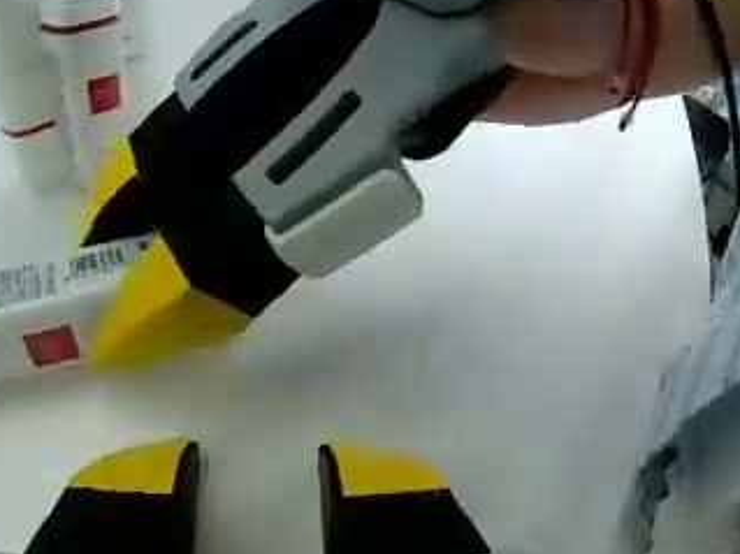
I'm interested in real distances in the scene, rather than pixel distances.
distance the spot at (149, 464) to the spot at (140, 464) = 0.002 m.
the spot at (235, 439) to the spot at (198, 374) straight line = 0.025 m.
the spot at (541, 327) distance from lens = 0.184 m.
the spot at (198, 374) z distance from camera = 0.140 m.
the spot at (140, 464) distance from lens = 0.086 m.
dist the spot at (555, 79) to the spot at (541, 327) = 0.095 m.
